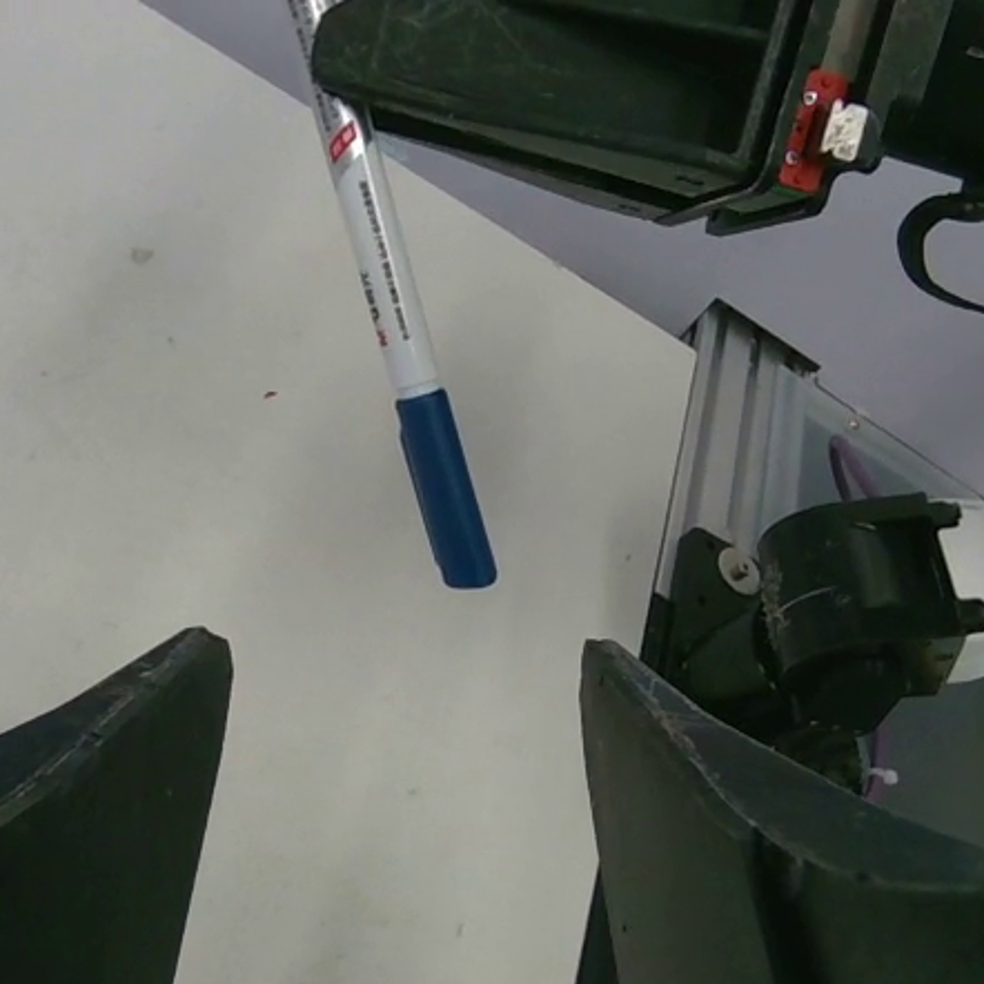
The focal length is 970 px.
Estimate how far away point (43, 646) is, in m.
0.37
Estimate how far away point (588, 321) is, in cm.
60.9
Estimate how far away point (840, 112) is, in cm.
16.2
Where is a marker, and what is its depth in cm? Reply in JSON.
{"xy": [426, 421], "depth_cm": 19.5}
